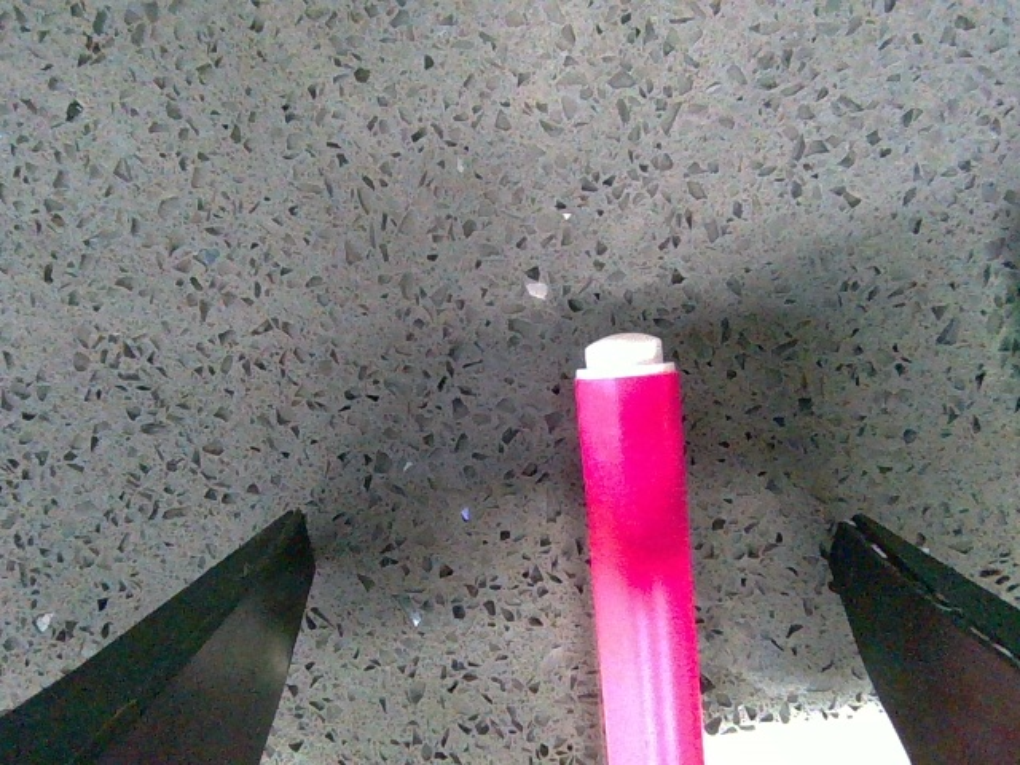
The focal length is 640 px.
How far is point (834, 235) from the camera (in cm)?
9.8
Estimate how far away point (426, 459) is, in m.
0.101
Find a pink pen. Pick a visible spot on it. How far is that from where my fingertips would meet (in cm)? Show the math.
Where the fingertips would meet: at (560, 533), depth ≈ 10.0 cm
Pink pen: at (625, 389), depth ≈ 8.8 cm
Ahead = object depth - fingertip depth = 8.8 - 10.0 = -1.2 cm
Right of the fingertips ≈ 0.8 cm
Down from the fingertips ≈ -2.3 cm
Straight-line distance = sqrt(ahead^2 + right^2 + down^2) = sqrt((-1.2)^2 + 0.8^2 + (-2.3)^2) = 2.7 cm
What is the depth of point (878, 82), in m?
0.097
